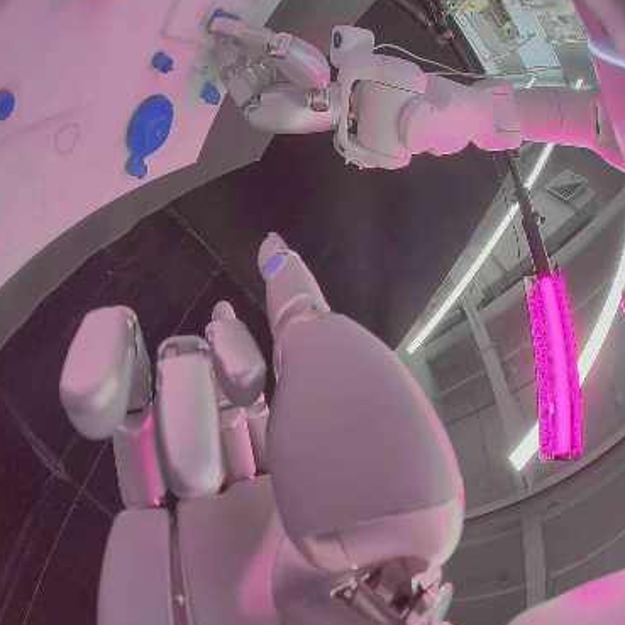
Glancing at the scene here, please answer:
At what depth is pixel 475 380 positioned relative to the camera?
2.371 m

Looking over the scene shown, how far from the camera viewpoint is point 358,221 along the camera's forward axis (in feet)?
3.562

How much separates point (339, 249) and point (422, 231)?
0.476m

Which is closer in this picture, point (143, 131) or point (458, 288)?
point (143, 131)

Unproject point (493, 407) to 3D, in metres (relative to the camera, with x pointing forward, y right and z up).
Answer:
(2.127, 2.165, -0.840)

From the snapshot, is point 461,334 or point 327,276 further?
point 461,334

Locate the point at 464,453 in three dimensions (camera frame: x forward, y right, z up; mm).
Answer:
(2067, 1758, -1227)

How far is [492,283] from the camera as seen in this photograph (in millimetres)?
2657

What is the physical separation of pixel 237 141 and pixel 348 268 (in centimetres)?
79.5

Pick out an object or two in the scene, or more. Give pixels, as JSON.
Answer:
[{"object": "glowing magenta light bar", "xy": [554, 363]}]

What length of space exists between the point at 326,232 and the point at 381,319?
525mm

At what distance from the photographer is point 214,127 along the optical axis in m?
0.329

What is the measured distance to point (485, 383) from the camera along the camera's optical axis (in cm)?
226.7

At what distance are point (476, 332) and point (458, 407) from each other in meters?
0.779

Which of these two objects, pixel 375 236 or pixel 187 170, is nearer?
pixel 187 170

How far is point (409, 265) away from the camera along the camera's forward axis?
3.944ft

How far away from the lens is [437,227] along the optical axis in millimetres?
1152

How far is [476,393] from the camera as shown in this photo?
231.9 cm
